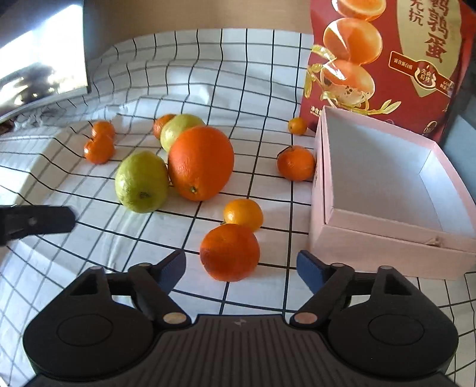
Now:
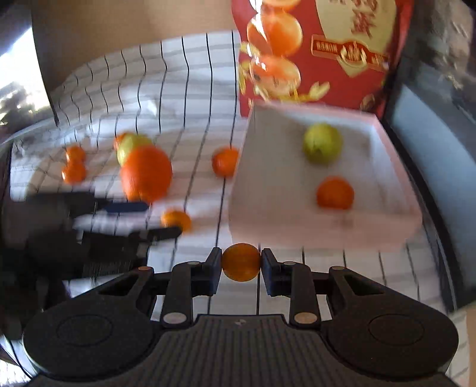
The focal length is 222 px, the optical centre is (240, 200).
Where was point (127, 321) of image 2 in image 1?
on the gripper
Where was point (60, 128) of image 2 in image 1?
[88, 104]
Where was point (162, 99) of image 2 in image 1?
[216, 88]
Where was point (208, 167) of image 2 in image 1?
[269, 168]
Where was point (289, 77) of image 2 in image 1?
[364, 87]
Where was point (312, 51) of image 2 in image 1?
[389, 65]
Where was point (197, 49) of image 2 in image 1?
[261, 45]
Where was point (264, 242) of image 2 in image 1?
[347, 260]
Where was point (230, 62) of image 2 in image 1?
[292, 66]
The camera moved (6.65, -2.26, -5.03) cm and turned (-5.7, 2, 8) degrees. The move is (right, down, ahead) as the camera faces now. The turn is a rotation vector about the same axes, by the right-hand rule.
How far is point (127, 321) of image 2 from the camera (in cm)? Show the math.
Match in image 1: it moves with the camera, so can't triangulate
Depth by eye ≈ 4.9 cm
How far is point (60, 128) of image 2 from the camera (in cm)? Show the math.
Match in image 1: (88, 104)
Lens distortion: too large to triangulate
Depth by eye ≈ 40.6 cm
